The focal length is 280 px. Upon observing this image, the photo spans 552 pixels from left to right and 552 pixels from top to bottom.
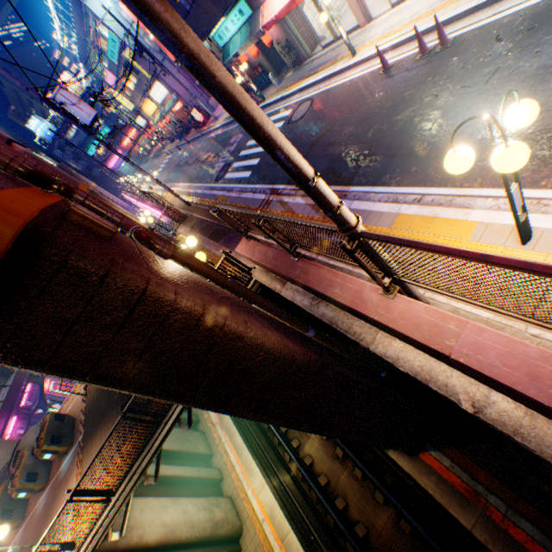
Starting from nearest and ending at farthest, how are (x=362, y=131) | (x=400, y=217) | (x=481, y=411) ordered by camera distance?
(x=481, y=411), (x=400, y=217), (x=362, y=131)

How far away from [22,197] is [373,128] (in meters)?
8.53

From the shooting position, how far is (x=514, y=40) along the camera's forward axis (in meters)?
6.12

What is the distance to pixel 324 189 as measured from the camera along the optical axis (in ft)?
8.95

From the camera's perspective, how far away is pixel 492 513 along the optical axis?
23.1ft

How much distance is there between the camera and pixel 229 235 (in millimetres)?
11008

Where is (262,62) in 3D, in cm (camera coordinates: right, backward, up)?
(-84, -1738, 1344)

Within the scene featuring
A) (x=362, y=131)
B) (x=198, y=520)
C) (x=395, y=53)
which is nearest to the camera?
(x=362, y=131)

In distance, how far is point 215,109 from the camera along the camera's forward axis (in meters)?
28.0

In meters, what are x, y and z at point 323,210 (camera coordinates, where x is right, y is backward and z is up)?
(0.50, -2.89, 0.69)

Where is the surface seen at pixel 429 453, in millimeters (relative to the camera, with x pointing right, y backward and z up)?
(4698, -8469, -5439)

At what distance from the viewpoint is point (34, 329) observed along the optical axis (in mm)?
2727

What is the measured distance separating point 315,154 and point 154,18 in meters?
8.92

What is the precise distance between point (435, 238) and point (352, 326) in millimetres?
2175

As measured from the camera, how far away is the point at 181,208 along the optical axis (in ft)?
61.7

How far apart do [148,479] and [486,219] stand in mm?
10595

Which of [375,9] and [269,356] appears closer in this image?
[269,356]

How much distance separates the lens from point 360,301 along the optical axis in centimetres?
421

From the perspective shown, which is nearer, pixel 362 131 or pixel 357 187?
pixel 357 187

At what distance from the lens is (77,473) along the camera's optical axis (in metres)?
10.1

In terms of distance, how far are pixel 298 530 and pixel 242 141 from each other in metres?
19.3

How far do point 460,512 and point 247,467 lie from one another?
8536mm
